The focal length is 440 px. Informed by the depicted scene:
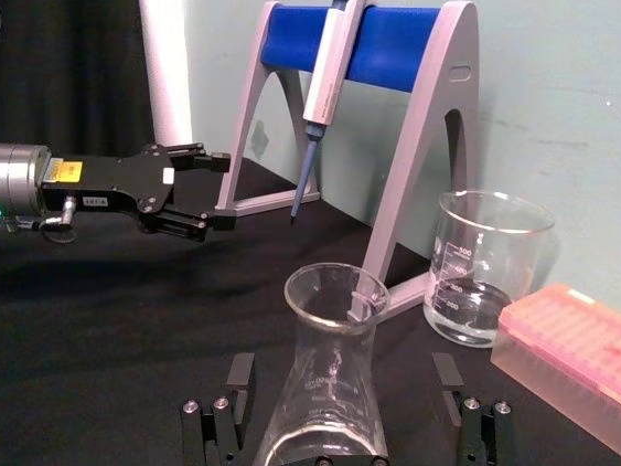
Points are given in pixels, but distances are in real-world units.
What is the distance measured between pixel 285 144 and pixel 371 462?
68.8 centimetres

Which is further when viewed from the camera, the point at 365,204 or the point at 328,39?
the point at 365,204

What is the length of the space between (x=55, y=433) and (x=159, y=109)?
0.899 metres

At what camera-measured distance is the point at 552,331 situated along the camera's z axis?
0.323 metres

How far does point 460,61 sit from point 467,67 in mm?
11

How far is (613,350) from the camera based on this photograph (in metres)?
0.305

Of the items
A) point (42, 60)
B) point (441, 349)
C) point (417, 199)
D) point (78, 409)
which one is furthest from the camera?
point (42, 60)

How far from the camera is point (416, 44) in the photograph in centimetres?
35.4

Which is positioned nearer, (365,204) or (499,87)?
(499,87)

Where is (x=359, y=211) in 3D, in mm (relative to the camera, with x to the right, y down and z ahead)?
(69, -31, 618)

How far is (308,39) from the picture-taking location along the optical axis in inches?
18.25

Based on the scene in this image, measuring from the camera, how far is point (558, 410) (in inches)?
12.50

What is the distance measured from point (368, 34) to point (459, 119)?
11.5 cm

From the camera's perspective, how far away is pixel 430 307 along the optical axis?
1.300 ft

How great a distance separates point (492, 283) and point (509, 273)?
0.050 feet

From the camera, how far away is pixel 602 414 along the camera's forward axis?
28.9 centimetres

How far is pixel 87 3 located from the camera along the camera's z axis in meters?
0.887

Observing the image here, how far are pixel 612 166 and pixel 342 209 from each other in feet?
1.202

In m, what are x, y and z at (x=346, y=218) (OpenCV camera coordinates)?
(0.053, -0.022, 0.623)

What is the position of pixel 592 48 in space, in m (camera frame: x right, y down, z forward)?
(0.222, -0.146, 0.331)

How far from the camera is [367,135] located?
0.571 meters

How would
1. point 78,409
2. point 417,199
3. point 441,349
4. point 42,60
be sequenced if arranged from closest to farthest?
point 78,409 < point 441,349 < point 417,199 < point 42,60

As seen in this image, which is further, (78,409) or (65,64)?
(65,64)
